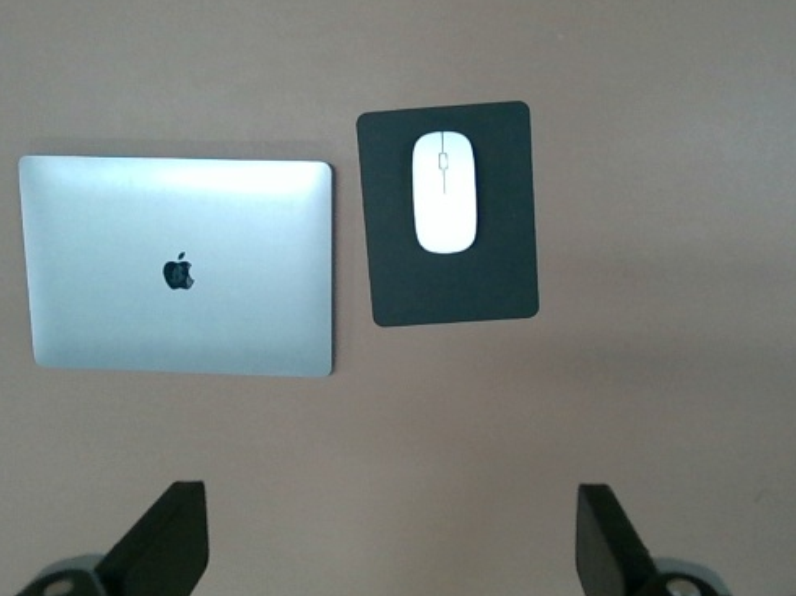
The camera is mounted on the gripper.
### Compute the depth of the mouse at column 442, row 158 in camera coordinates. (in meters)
About 0.579m.

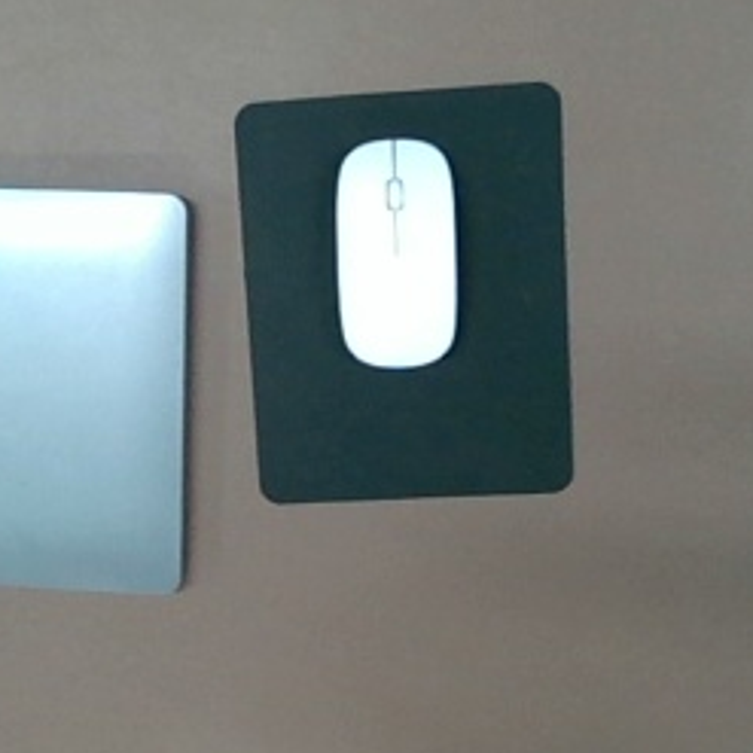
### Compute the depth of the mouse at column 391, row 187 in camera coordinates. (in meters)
About 0.578m.

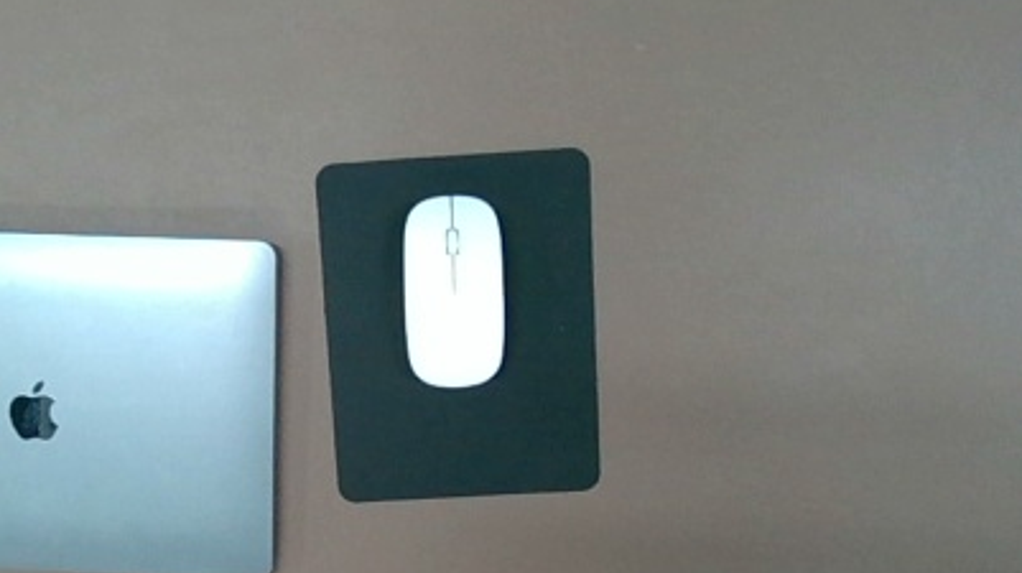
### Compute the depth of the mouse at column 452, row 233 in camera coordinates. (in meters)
About 0.575m.

